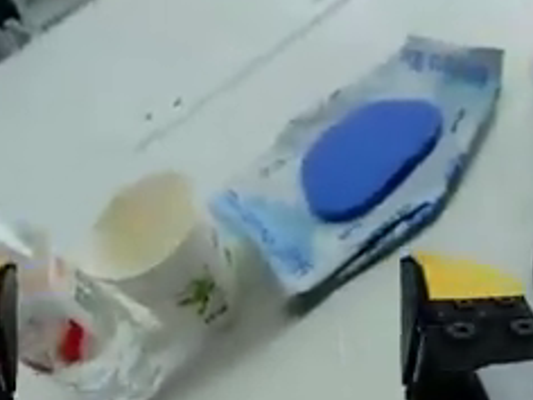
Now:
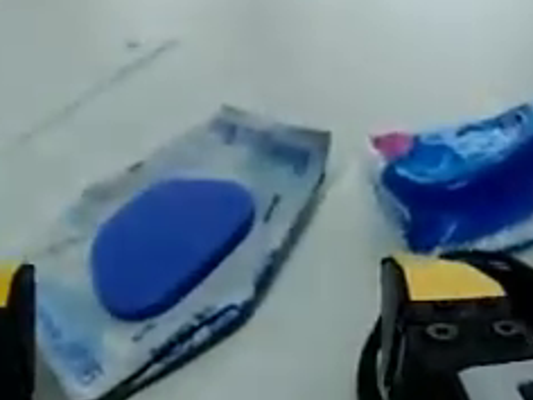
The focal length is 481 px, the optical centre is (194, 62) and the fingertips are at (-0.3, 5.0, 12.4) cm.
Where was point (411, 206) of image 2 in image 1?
out of view
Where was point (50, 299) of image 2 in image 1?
[262, 214]
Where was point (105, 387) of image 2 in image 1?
[315, 280]
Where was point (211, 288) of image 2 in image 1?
[408, 189]
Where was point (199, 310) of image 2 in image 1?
[398, 208]
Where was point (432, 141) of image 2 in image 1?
out of view
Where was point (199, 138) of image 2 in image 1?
[390, 66]
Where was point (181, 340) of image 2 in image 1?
[384, 233]
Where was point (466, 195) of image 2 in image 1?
out of view
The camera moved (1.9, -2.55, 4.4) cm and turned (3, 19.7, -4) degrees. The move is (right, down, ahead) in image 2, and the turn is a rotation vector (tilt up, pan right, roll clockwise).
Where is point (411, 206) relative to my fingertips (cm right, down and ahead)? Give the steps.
In image 1: out of view, so can't triangulate
Estimated depth ≈ 23.2 cm
Right of the camera ≈ 11.6 cm
Down from the camera ≈ 7.8 cm
Offset = (right, down, depth) - fingertips = (11.6, 7.8, 23.2) - (-0.3, 5.0, 12.4) = (11.9, 2.8, 10.8) cm
Between the fingers? no
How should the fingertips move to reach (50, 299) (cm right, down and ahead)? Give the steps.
In image 1: (262, 214)
Lens distortion: too large to triangulate
Estimated depth ≈ 23.8 cm
Right of the camera ≈ -8.1 cm
Down from the camera ≈ 13.3 cm
Offset = (right, down, depth) - fingertips = (-8.1, 13.3, 23.8) - (-0.3, 5.0, 12.4) = (-7.8, 8.3, 11.4) cm
Between the fingers? no
